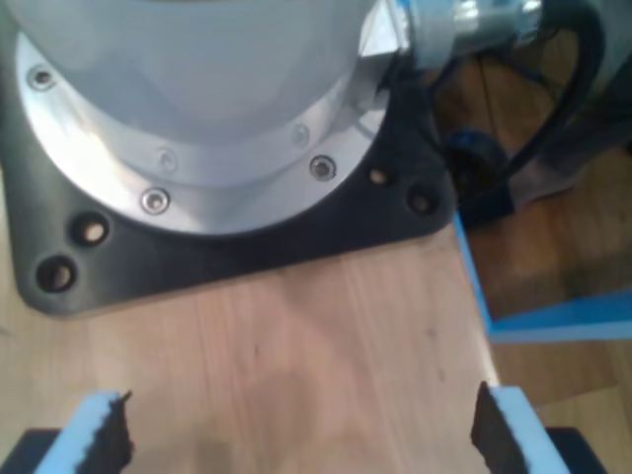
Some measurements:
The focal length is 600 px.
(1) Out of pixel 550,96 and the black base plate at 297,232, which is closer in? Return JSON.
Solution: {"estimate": "black base plate at 297,232"}
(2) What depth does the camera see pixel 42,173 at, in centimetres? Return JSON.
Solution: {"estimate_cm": 18.4}
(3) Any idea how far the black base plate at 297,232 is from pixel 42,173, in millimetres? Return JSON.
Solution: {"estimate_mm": 79}
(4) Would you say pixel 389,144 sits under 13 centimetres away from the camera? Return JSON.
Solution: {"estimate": false}
